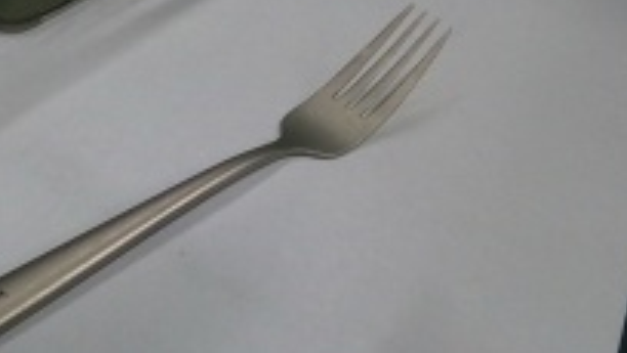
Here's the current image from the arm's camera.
Q: What's the camera's distance to the steel fork at <222, 176>?
A: 19 centimetres.
Q: For this photo, is point <471, 197> or point <490, 342> closer to the camera?
A: Point <490, 342>.
Q: Who is nearer to the camera, point <278, 124> or point <487, 7>?
A: Point <278, 124>.
Q: Give an estimate of the distance between the steel fork at <222, 176> and point <333, 314>.
A: 5 centimetres.
Q: What's nearer the camera in this picture, point <333, 314> or point <616, 253>?
A: Point <333, 314>.
Q: So how far away from us is point <567, 133> in this picture?
A: 24 centimetres.
